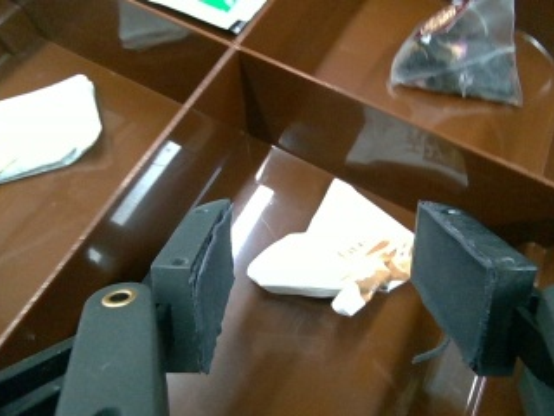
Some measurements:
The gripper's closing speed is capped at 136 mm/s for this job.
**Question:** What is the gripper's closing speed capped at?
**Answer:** 136 mm/s

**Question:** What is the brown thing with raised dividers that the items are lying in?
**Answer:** A compartmented tray

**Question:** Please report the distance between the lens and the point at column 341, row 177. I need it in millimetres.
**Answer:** about 156 millimeters

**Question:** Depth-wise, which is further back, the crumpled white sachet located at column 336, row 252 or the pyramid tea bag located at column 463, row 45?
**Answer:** the pyramid tea bag

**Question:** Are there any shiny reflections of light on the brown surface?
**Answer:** Yes, bright white streaks

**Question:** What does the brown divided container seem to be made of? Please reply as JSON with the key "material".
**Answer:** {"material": "glossy plastic"}

